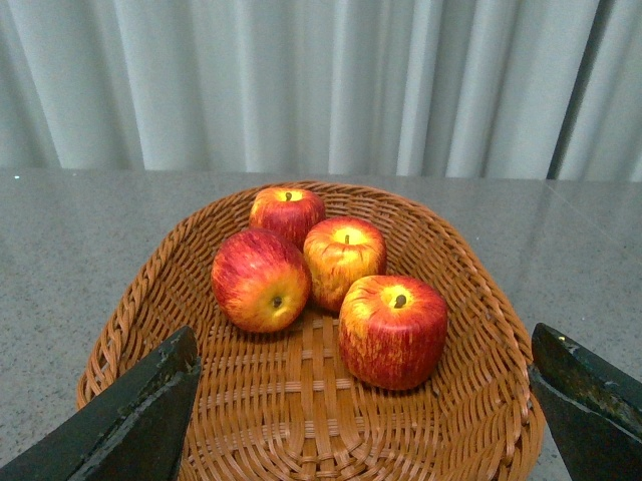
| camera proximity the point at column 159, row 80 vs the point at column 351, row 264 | point at column 351, row 264 |
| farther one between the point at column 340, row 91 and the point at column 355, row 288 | point at column 340, row 91 |
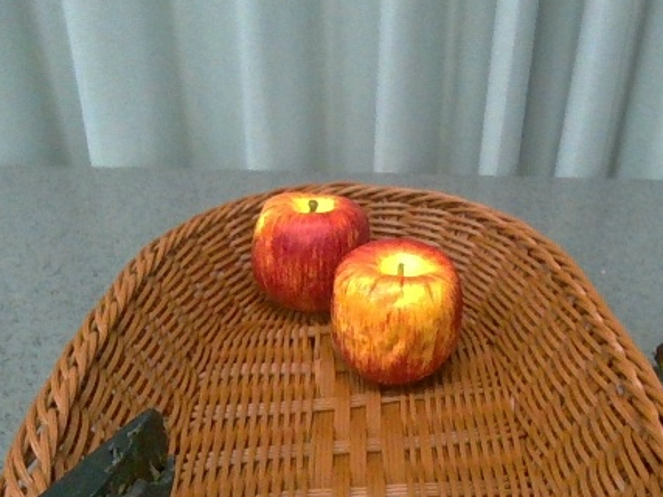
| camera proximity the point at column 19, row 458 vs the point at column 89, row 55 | point at column 19, row 458 |
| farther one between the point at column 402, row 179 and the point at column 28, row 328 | point at column 402, row 179 |
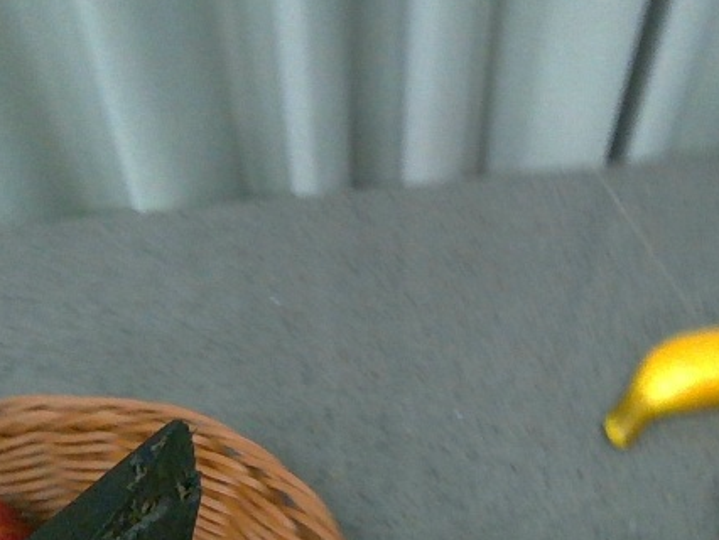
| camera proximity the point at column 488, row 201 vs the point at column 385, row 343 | point at column 385, row 343 |
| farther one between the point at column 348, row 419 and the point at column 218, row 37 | point at column 218, row 37 |
